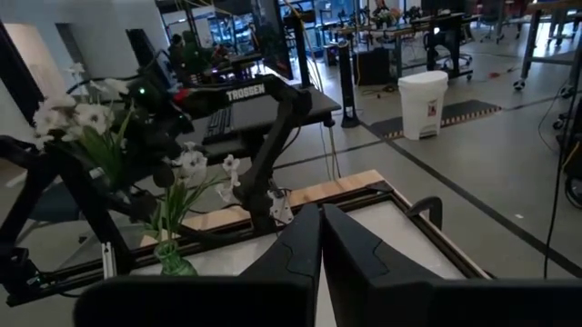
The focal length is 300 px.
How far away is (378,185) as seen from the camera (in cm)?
88.9

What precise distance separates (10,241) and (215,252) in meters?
0.455

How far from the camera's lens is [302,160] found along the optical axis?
3.122 m

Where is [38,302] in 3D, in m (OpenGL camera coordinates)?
(-0.630, -0.338, -0.720)

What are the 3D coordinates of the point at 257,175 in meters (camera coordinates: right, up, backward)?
(-0.088, -0.026, -0.727)

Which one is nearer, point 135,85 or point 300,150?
point 135,85

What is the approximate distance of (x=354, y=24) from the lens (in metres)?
4.945

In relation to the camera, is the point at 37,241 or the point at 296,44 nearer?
the point at 296,44

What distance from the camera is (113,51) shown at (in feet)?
16.422

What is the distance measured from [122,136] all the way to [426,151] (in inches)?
113.26

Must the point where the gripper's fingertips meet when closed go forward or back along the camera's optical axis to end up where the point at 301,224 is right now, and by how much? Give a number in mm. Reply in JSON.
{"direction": "back", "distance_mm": 23}

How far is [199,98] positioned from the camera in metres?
0.596

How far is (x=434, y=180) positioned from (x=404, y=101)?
1.091 m

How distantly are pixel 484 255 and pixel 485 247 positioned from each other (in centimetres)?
7.3

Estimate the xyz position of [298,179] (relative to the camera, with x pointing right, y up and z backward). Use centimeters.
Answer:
(4.8, -13.4, -278.9)

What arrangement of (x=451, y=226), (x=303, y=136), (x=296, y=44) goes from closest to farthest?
(x=296, y=44) < (x=451, y=226) < (x=303, y=136)

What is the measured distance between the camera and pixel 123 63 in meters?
5.124

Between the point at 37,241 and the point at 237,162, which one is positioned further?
the point at 37,241

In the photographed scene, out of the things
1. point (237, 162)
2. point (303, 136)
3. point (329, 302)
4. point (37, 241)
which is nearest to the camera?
point (329, 302)

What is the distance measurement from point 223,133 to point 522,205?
200.5 centimetres

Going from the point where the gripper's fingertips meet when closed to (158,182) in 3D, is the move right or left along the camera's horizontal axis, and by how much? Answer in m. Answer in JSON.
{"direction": "left", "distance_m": 0.237}

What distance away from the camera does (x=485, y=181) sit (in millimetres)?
2280

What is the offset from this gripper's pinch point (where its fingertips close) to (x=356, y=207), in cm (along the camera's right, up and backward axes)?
(16.5, -10.1, -72.3)

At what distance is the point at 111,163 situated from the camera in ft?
1.572

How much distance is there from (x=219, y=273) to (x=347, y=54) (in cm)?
344.3

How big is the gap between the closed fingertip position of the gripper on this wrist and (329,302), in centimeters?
53.7

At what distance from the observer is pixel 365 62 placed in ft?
16.570
